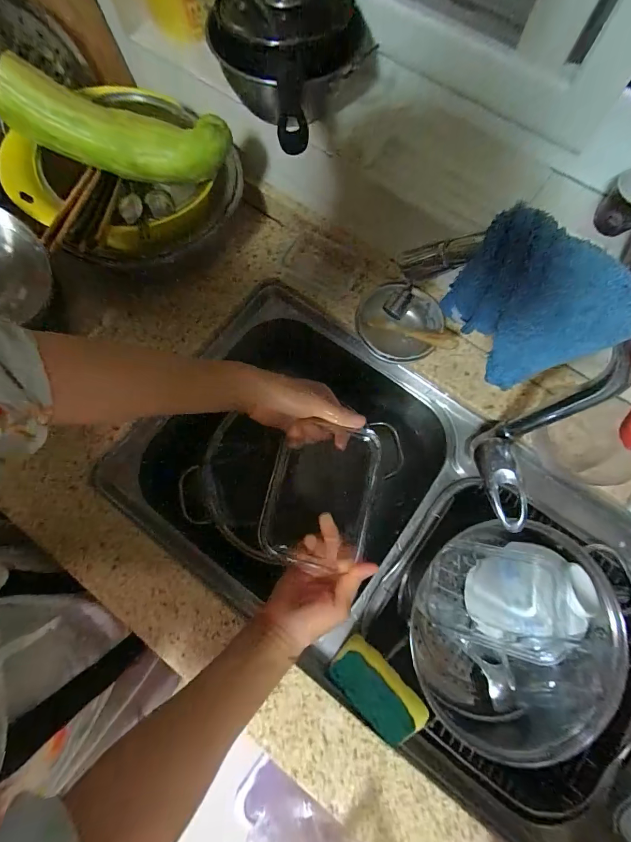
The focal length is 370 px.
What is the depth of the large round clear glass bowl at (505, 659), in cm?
47.8
